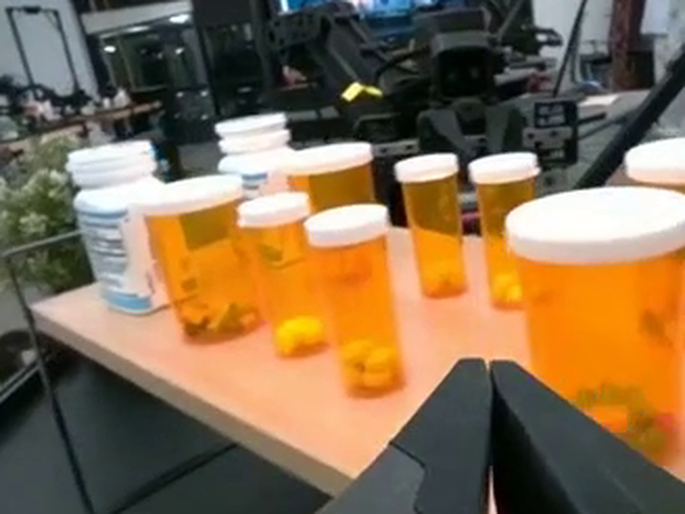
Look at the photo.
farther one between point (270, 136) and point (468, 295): Point (270, 136).
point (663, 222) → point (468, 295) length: 159 millimeters.
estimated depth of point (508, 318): 272 millimeters.
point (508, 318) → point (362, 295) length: 78 millimeters.
